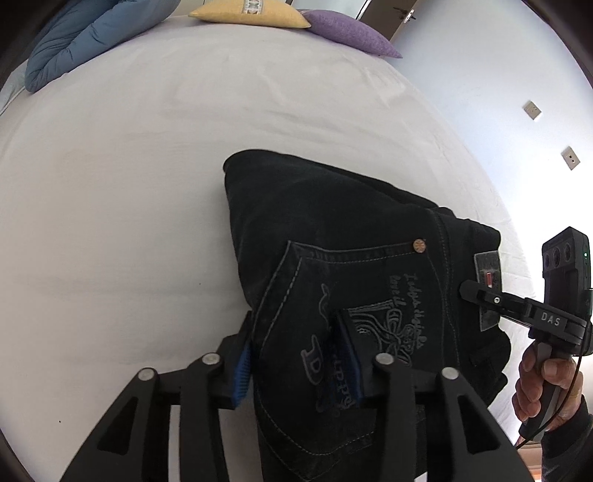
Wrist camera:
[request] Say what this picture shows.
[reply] A pair of black denim trousers lies on a bed with a white sheet, with black gripper jaws in front and a hand-held gripper at the right.
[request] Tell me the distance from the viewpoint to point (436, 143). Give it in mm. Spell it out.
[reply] Three hundred thirty-four millimetres
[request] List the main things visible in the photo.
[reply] Black jeans, bed, pillows, blue bedding, grippers, hand, wall sockets
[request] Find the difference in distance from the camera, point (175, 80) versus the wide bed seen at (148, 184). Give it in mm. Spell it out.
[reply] Sixty-six millimetres
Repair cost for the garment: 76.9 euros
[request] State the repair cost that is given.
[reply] The repair cost is 76.9 euros.
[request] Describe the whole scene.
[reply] Black denim trousers with decorative stitching on a pocket lie on a white-sheeted bed. Black gripper jaws reach in from the bottom, while a hand on the right holds another black gripper against the garment. Yellow and purple pillows and some blue bedding sit at the far end, beside a white wall with sockets.
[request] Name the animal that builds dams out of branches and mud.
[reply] The beaver builds dams out of branches and mud.
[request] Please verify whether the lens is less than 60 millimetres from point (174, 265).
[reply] No
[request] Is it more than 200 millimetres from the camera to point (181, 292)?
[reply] No
